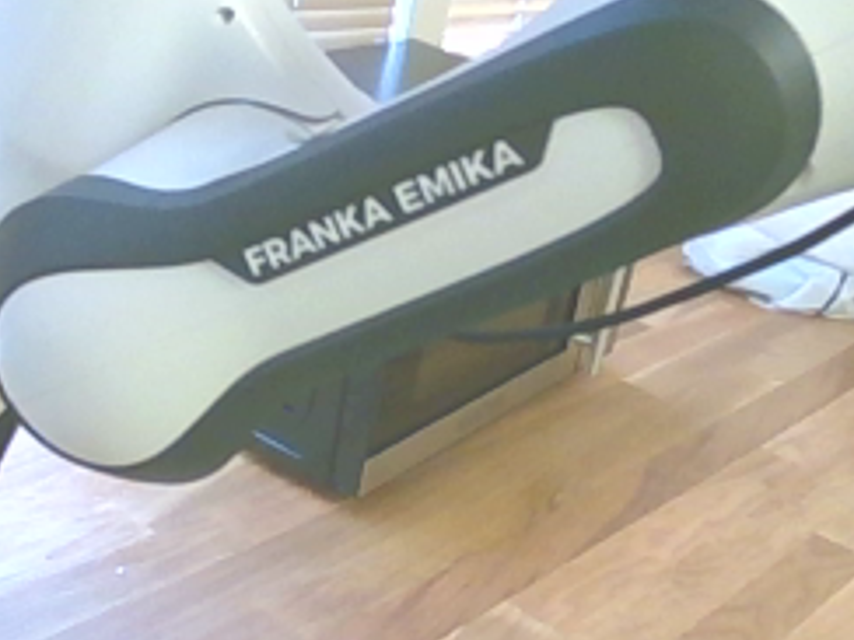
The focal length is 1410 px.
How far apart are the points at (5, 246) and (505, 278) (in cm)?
15.6
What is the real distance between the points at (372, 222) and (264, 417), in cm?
7.5
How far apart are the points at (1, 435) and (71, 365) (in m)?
0.31
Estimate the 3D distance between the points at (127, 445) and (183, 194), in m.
0.08
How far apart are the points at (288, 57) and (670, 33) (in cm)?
17.6
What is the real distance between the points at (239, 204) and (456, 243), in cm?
6.1
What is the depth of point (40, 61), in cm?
46.9
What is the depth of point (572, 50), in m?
0.34
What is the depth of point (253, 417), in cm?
40.7
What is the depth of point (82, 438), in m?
0.42
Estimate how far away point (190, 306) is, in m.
0.39
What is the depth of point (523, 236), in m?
0.35
